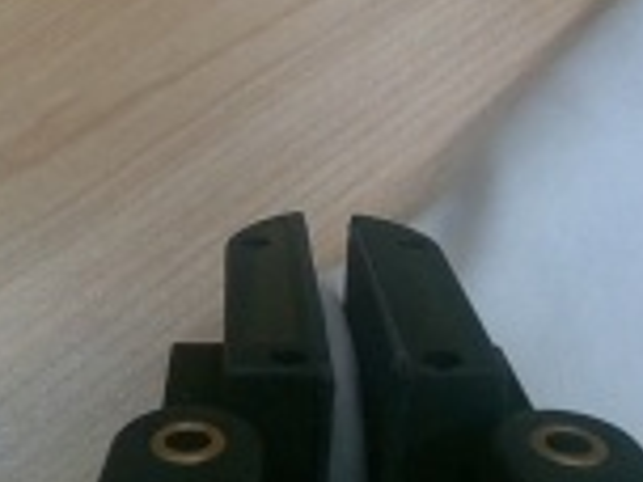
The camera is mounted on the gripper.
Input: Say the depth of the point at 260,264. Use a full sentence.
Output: The camera depth at the point at 260,264 is 4in.
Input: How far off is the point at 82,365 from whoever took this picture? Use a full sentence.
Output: The point at 82,365 lies at roughly 6in from the camera.
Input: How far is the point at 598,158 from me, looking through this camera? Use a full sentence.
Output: The camera is separated from the point at 598,158 by 6in.
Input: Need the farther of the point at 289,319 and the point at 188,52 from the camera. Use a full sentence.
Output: Out of the point at 289,319 and the point at 188,52, the one further from the camera is the point at 188,52.
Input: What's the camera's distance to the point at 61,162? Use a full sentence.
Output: The camera is separated from the point at 61,162 by 6in.
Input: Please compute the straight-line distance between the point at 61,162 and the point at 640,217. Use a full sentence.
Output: A string stretched from the point at 61,162 to the point at 640,217 would measure 4in.
